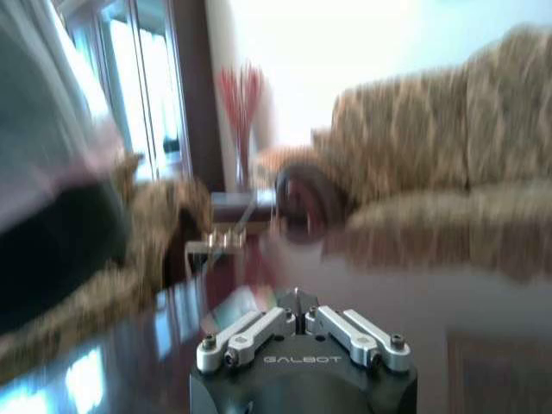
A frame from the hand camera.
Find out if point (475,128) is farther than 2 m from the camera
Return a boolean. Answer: false
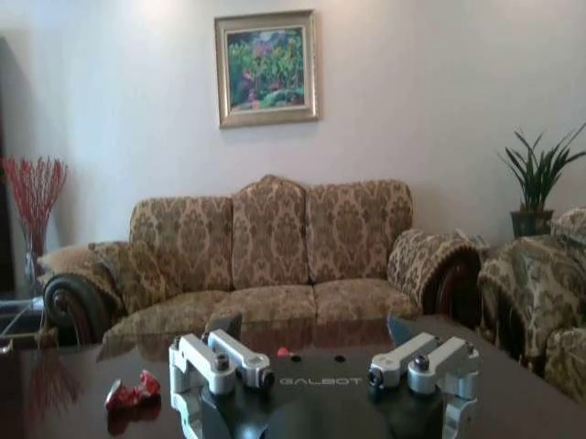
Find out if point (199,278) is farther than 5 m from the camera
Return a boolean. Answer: false
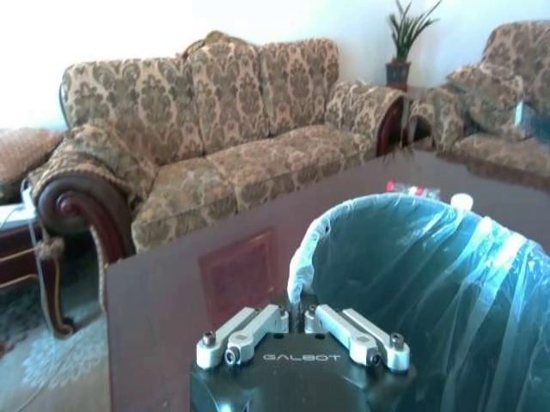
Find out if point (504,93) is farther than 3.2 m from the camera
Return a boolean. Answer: false
